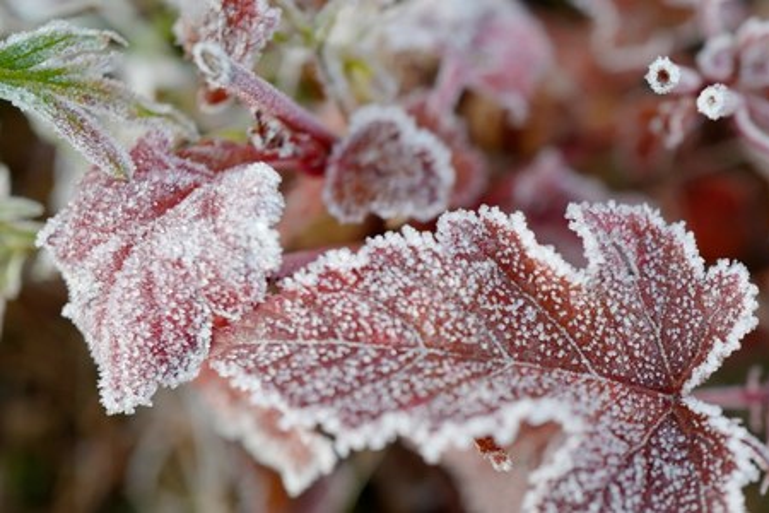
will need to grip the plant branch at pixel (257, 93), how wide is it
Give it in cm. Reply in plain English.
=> Measured across, the plant branch at pixel (257, 93) comes to 0.3 cm.
